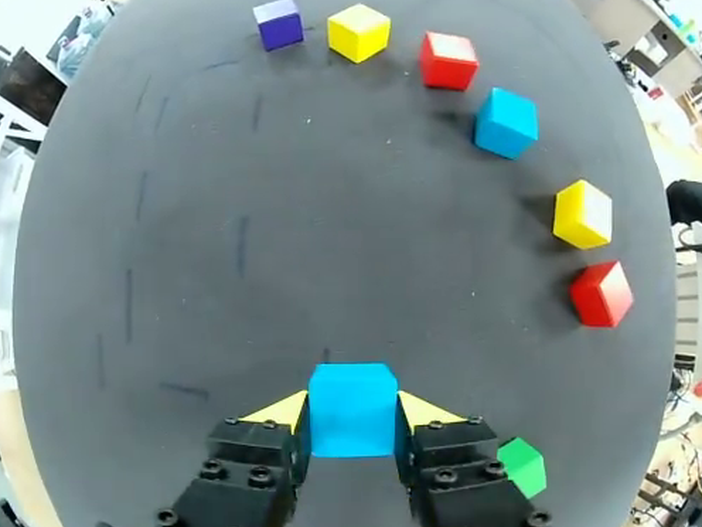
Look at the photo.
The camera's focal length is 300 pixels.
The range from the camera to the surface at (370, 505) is 13.6 cm.
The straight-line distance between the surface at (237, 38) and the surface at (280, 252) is 19.7 cm.
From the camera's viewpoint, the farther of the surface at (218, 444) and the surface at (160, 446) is the surface at (160, 446).
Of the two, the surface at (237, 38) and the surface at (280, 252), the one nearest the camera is the surface at (280, 252).
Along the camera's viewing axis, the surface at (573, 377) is 14.6 cm out.
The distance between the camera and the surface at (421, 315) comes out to 15.3 cm.
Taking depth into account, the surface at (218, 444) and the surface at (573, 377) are 20.4 cm apart.
